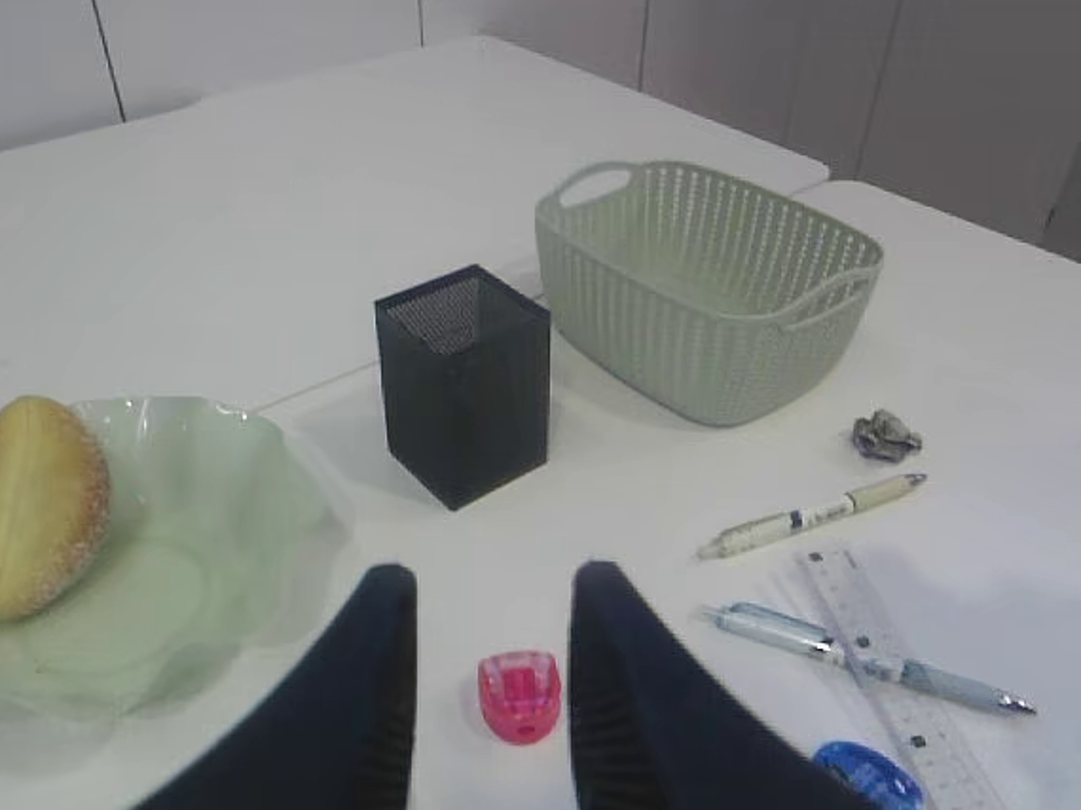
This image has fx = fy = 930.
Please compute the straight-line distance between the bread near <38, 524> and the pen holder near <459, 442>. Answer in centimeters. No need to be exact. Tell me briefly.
Looks like 21 cm.
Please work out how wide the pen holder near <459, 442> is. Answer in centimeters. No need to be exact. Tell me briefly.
10 cm
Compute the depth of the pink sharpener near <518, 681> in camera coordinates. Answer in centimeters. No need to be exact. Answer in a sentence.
I'd estimate 42 cm.
